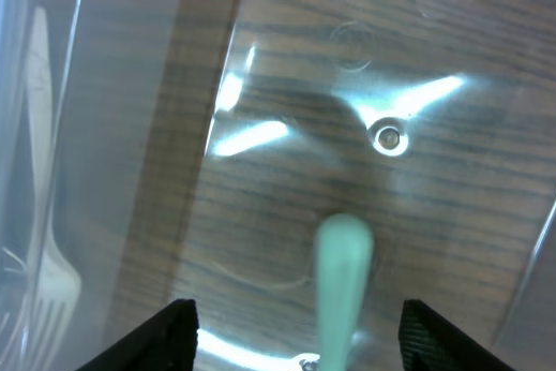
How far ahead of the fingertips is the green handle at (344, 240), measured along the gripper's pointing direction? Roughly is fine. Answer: About 6cm, forward only.
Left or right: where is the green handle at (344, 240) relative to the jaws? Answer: Should be right.
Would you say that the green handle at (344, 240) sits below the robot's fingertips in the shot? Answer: No.
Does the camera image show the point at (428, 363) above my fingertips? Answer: No.
